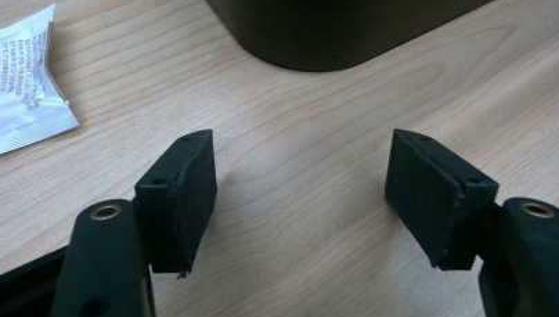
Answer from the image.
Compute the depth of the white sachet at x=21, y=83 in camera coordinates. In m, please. roughly 0.120 m
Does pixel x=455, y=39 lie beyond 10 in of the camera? no
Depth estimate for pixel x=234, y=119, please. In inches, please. roughly 4.7 in
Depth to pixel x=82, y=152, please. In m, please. roughly 0.112 m
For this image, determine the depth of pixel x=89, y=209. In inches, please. roughly 2.6 in
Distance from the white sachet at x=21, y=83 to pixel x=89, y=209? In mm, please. roughly 92 mm
